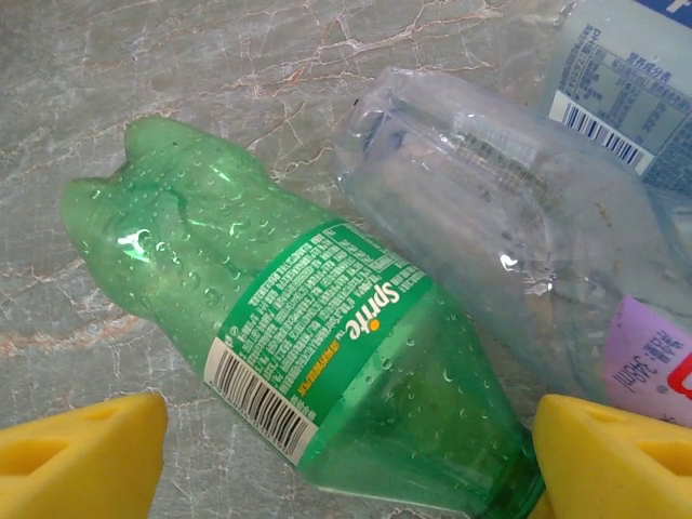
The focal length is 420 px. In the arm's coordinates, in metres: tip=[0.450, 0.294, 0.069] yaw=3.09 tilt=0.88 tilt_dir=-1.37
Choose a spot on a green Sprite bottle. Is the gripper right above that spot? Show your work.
Green Sprite bottle: pixel (324, 324)
Spot straight below the gripper: (352, 414)
Gap right in the picture ≈ -0.002 m
Gap up in the picture ≈ 0.018 m
Picture right, in the arm's axes = (cos(yaw), sin(yaw)) = (cos(3.09), sin(3.09)) = (-0.999, 0.052)
Picture up, in the arm's axes = (-sin(yaw), cos(yaw)) = (-0.052, -0.999)
Move = gap right × picture right + gap up × picture up = -0.002 × (-0.999, 0.052) + 0.018 × (-0.052, -0.999) = (0.001, -0.018) m
Goal = tip + move = (0.450, 0.294) + (0.001, -0.018) = (0.451, 0.276) m
Length of the move = √(0.001² + (-0.018)²) = 0.018 m
Lined up (within 0.02 m)? 0.018 < 0.02, so yes
